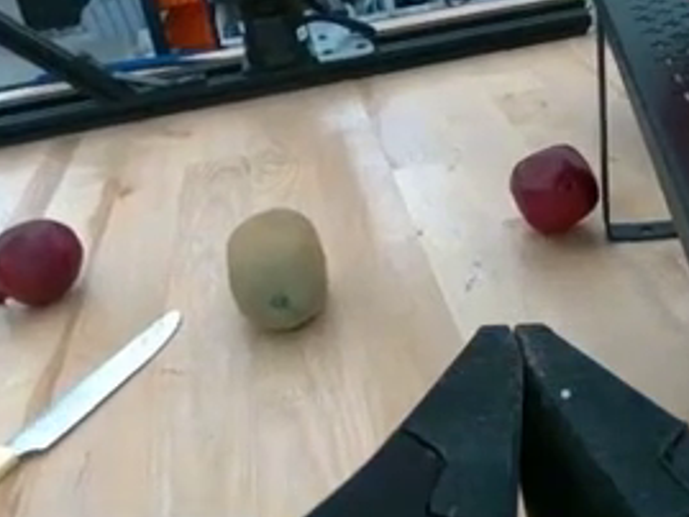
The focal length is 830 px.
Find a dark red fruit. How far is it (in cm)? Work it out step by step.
Pixel: (554, 182)
Edge pixels: (536, 152), (573, 225)
Span in pixels = √((573 − 536)² + (225 − 152)²) = 82 px
Actual span ≈ 4.3 cm
Depth = focal length × actual span / span in pixels = 830 × 4.3 / 82 = 43.5 cm
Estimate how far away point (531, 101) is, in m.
0.631
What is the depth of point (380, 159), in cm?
57.0
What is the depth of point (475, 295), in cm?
40.7
